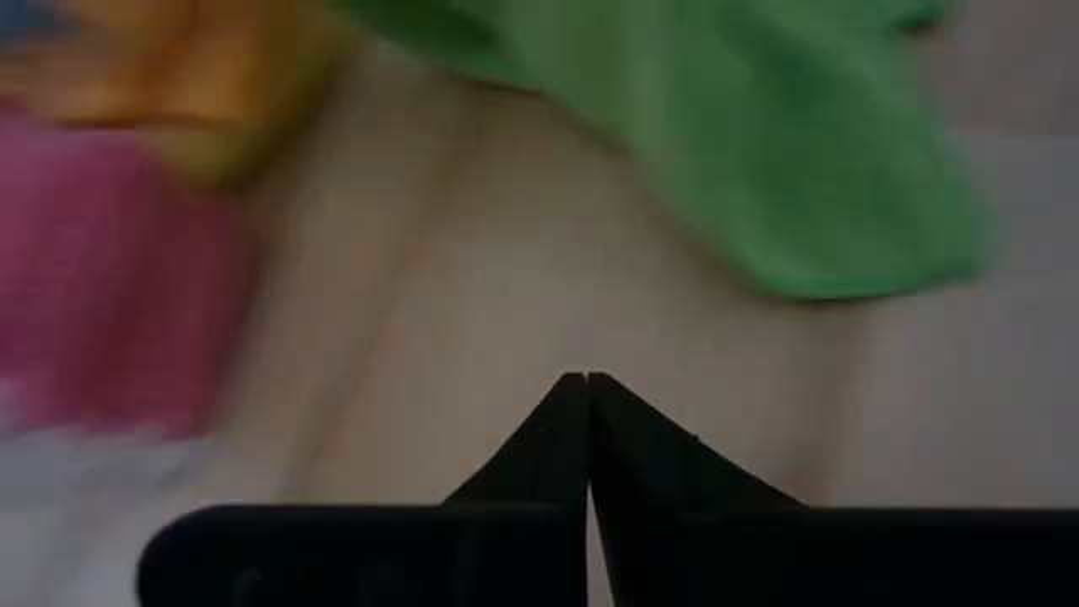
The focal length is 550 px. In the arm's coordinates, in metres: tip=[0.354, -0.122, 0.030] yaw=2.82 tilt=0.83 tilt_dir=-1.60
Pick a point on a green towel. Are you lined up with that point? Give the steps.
Green towel: at (761, 137)
Where the gripper would land if it went straight down: (624, 436)
Offset right in the picture ≈ 0.042 m
Offset up in the picture ≈ 0.061 m
Picture right, in the arm's axes = (cos(yaw), sin(yaw)) = (cos(2.82), sin(2.82)) = (-0.949, 0.316)
Picture up, in the arm's axes = (-sin(yaw), cos(yaw)) = (-0.316, -0.949)
Move = offset right * picture right + offset up * picture up = 0.042 * (-0.949, 0.316) + 0.061 * (-0.316, -0.949) = (-0.059, -0.045) m
Target = tip + move = (0.354, -0.122) + (-0.059, -0.045) = (0.295, -0.167) m
Length of the move = sqrt((-0.059)^2 + (-0.045)^2) = 0.074 m
Lined up (within 0.02 m)? 0.074 >= 0.02, so no
